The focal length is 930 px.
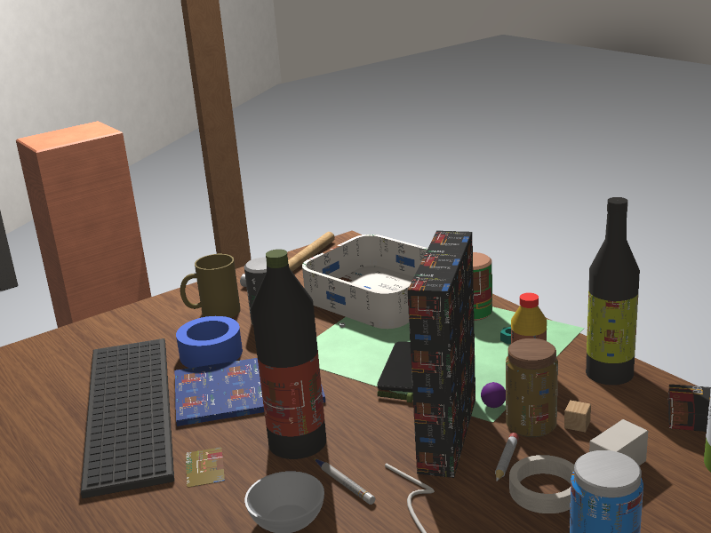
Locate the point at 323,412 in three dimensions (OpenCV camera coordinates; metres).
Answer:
(-0.048, 0.217, 1.385)

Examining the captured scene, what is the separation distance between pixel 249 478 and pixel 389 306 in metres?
0.484

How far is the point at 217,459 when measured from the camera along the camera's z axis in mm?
1386

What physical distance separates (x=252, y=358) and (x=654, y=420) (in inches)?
26.57

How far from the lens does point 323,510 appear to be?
1263 mm

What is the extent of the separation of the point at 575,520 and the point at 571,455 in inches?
8.30

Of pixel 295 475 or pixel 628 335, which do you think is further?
pixel 628 335

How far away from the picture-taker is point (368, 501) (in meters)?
1.261

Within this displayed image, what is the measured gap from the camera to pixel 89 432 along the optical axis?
1.454 meters

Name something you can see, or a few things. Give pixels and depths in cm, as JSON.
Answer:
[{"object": "marker", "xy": [507, 456], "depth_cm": 132.3}, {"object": "bottle", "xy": [612, 303], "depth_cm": 144.1}, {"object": "bolt", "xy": [395, 395], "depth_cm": 149.6}]

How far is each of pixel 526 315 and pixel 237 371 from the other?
0.497 metres

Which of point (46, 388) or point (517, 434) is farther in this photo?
point (46, 388)

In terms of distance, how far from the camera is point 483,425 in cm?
142.1

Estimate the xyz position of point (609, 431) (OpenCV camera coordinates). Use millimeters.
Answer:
(352, 228, 1296)

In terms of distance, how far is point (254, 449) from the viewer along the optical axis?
140.5cm

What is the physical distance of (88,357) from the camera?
1707 mm

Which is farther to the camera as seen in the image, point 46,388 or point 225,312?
point 225,312

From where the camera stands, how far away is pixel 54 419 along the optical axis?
1.520 m
